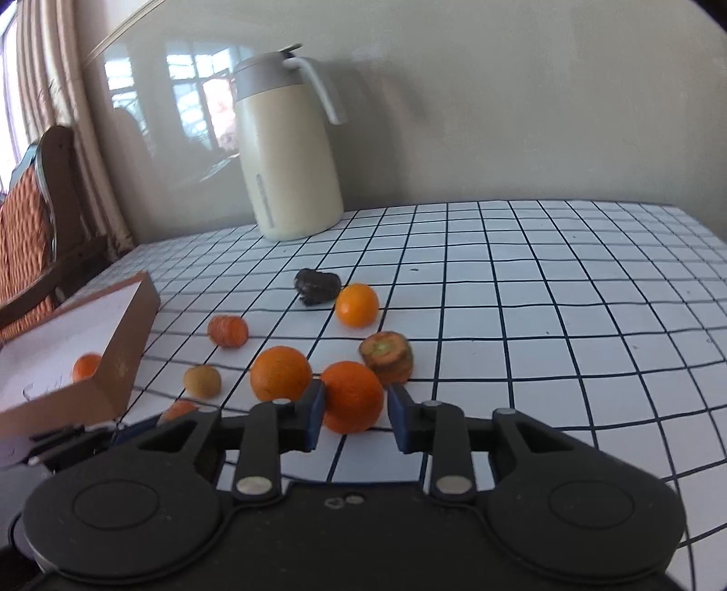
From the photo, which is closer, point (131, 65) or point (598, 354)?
point (598, 354)

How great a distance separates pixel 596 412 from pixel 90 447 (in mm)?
291

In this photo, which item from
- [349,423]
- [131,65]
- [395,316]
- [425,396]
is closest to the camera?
[349,423]

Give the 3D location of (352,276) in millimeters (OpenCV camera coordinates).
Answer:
(-3, -33, 347)

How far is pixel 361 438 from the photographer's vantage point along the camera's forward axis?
18.1 cm

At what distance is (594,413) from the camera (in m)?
0.151

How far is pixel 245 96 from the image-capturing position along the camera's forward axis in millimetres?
376

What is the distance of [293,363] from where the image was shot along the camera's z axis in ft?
0.658

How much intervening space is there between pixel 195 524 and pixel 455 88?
548mm

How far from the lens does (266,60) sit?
1.130 feet

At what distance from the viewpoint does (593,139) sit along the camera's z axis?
1.253ft

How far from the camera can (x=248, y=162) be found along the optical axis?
0.426 m

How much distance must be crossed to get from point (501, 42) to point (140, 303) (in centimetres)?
59.8

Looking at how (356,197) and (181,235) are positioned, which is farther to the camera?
(181,235)

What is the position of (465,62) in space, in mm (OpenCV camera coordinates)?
(163, -365, 384)

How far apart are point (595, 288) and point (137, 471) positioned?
1.058 ft

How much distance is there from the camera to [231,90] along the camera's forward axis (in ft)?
1.615

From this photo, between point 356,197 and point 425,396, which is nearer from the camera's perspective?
point 425,396

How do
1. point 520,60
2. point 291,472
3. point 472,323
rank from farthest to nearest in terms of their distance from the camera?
1. point 520,60
2. point 472,323
3. point 291,472

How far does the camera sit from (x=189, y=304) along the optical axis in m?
0.372

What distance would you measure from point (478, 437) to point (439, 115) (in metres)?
0.495

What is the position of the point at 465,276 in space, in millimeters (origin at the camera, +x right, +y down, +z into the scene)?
(102, -30, 304)

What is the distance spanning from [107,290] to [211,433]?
412mm
